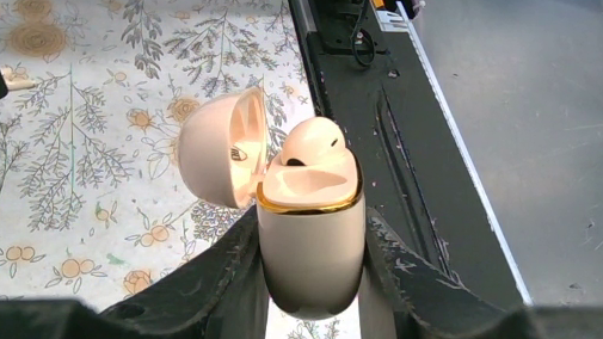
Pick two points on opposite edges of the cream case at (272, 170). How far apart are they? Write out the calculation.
Physical size ≈ 4.9 cm
Edges: (217, 97), (358, 283)
Size in the image = √((358 − 217)² + (283 − 97)²) = 233 px
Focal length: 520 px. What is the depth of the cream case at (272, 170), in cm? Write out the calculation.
Distance = focal length × physical size / size in the image = 520 × 4.9 / 233 = 10.9 cm
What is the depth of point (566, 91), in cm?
59.5
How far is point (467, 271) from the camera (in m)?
0.413
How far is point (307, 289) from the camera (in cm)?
10.2
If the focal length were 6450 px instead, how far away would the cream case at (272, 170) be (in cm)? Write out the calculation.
Distance = focal length × physical size / size in the image = 6450 × 4.9 / 233 = 135.6 cm
